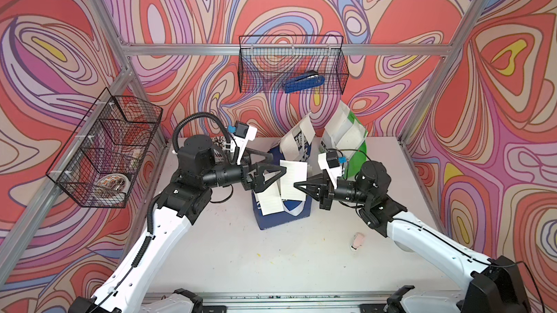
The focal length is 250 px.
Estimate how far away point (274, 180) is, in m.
0.560
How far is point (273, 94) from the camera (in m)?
1.092
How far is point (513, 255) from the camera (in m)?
0.696
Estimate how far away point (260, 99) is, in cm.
111.1
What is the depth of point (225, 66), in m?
0.988
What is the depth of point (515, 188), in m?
0.684
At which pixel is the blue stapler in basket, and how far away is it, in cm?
(311, 78), 90.2 cm
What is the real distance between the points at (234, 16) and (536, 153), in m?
0.952
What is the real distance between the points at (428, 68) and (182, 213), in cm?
104.1
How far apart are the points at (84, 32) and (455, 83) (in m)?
1.254
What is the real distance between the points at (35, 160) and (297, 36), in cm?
85.2
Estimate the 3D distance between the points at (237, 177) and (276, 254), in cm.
43.3
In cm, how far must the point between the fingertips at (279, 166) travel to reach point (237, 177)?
11.0
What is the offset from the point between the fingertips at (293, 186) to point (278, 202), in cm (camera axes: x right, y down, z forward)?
-3.8, 6.2, 12.2
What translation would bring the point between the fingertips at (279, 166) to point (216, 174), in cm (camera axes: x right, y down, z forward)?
-14.0, 1.7, -6.1
